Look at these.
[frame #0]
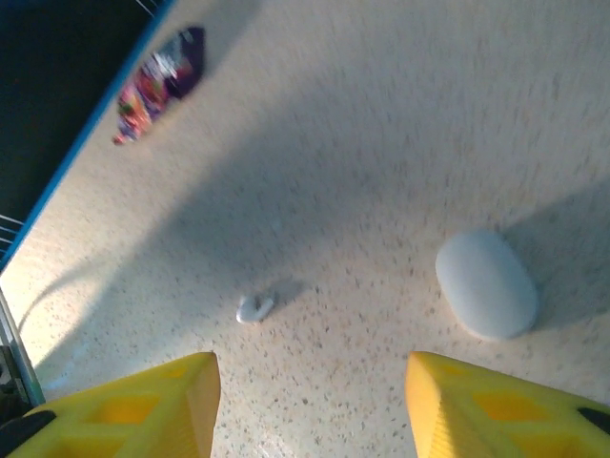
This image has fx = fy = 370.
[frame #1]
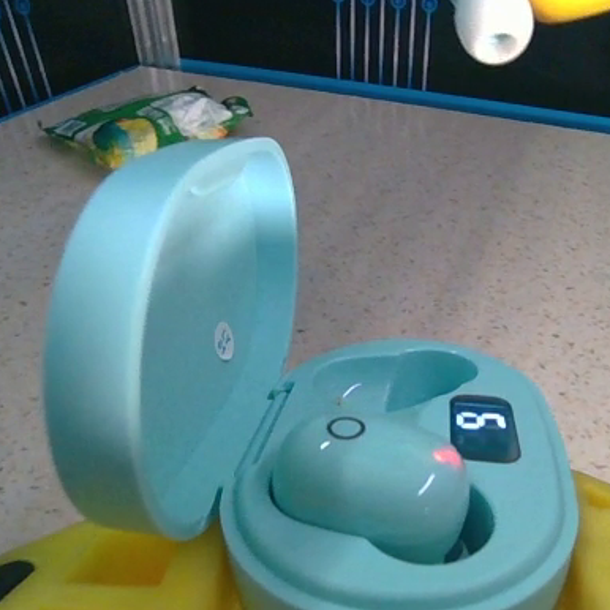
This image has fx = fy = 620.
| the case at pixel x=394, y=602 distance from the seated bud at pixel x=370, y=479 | 0.4 inches |
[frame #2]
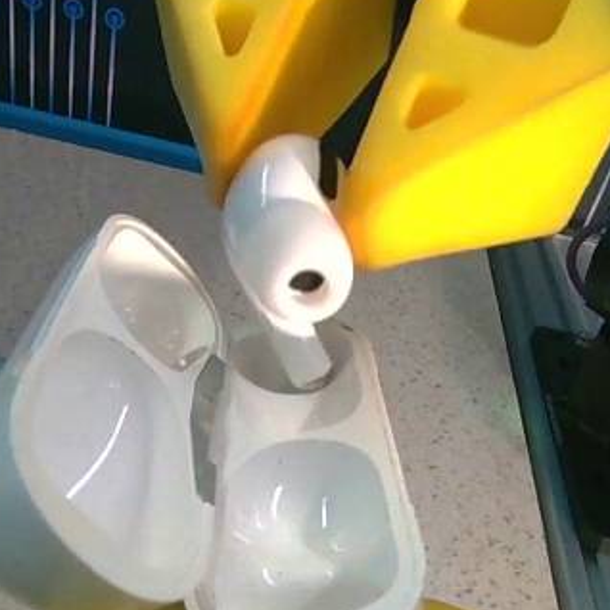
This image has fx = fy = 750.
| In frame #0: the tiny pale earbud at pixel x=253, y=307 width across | 1.1 inches |
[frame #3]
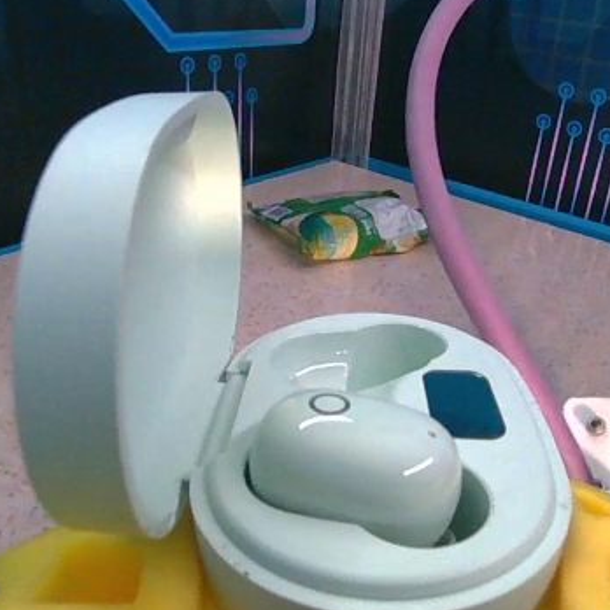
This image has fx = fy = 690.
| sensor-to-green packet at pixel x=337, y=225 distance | 23.2 inches |
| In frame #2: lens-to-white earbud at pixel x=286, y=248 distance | 3.0 inches |
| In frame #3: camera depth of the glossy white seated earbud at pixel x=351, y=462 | 2.5 inches |
